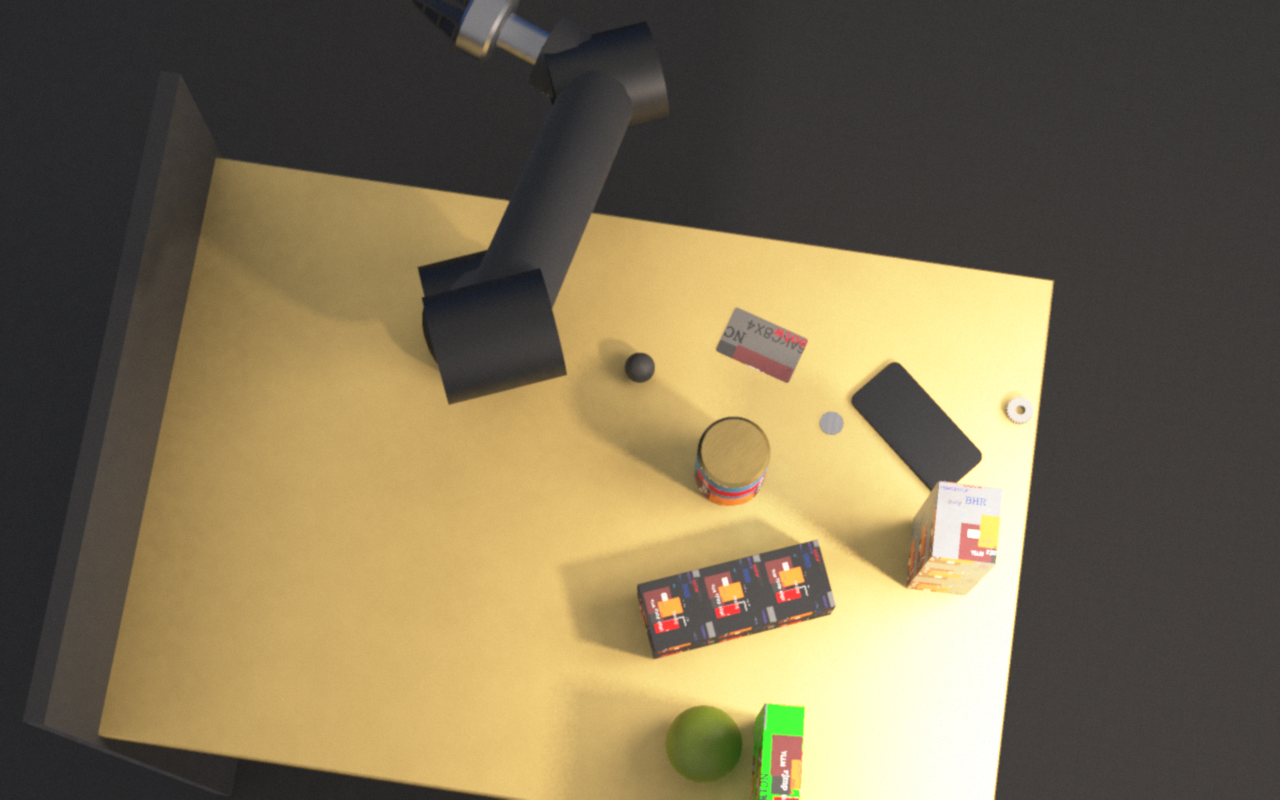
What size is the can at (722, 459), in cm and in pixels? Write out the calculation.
Physical span ~ 7.2 cm
Opposite edges: (696, 455), (767, 467)
Span in the image = sqrt((767 - 696)**2 + (467 - 455)**2) = 72 px
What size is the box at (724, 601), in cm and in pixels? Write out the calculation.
Physical span ~ 19.2 cm
Opposite edges: (644, 622), (827, 576)
Span in the image = sqrt((827 - 644)**2 + (622 - 576)**2) = 189 px
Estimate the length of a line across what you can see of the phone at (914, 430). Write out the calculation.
Physical span ~ 6.9 cm
Opposite edges: (893, 450), (940, 407)
Span in the image = sqrt((940 - 893)**2 + (450 - 407)**2) = 64 px
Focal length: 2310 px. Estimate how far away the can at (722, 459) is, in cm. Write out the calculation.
Distance = focal length * physical span / span in the image = 2310 * 7.2 / 72 = 231.0 cm
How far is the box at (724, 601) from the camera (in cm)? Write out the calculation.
Distance = focal length * physical span / span in the image = 2310 * 19.2 / 189 = 234.7 cm
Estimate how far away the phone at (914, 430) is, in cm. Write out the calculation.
Distance = focal length * physical span / span in the image = 2310 * 6.9 / 64 = 249.0 cm
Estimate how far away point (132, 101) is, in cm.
341.4
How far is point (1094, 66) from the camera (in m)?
3.439
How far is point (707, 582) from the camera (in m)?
2.342
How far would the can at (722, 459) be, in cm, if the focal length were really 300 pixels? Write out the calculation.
Distance = focal length * physical span / span in the image = 300 * 7.2 / 72 = 30.0 cm
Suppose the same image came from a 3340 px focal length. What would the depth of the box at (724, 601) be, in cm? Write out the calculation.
Distance = focal length * physical span / span in the image = 3340 * 19.2 / 189 = 339.3 cm
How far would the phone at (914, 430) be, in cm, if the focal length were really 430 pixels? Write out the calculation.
Distance = focal length * physical span / span in the image = 430 * 6.9 / 64 = 46.4 cm
